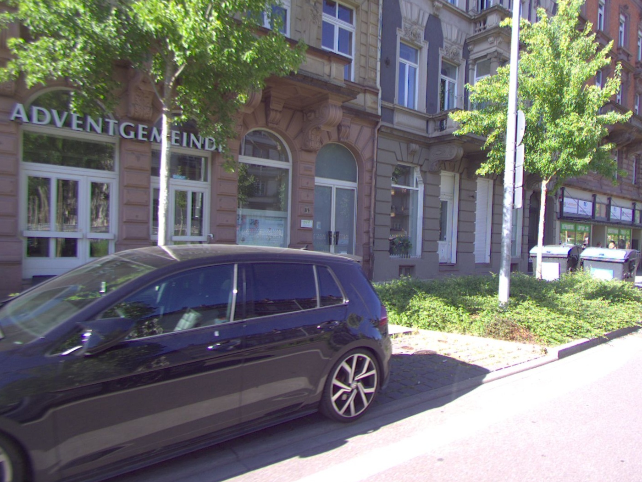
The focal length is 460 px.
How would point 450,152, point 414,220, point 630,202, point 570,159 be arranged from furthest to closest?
point 630,202, point 414,220, point 450,152, point 570,159

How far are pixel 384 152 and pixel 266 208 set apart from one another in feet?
14.3

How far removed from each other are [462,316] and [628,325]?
11.5ft

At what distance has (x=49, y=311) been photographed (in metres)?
2.85

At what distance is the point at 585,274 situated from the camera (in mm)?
11281

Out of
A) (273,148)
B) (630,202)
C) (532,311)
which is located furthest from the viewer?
(630,202)

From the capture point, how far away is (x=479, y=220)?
59.0 feet

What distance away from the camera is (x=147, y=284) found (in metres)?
3.01

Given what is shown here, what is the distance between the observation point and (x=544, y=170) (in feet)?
39.5

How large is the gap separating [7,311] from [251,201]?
12.1 metres

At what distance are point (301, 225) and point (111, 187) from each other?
4.73 meters

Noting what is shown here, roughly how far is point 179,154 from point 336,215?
185 inches

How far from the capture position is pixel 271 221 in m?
12.7

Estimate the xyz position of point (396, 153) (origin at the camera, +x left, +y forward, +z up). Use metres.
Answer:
(-2.48, 14.76, 2.76)

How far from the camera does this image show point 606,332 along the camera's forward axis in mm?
7359

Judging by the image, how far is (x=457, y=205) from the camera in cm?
1695

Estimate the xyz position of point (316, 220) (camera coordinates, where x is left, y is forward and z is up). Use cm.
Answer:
(12, 1330, 58)

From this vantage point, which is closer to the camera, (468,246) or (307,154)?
(307,154)

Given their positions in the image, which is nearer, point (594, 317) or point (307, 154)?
point (594, 317)

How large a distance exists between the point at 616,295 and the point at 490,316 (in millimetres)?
3996

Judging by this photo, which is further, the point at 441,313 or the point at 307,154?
the point at 307,154

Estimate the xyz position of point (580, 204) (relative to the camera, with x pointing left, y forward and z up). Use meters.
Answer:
(-13.26, 22.46, 1.82)

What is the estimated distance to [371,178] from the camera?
14.1m
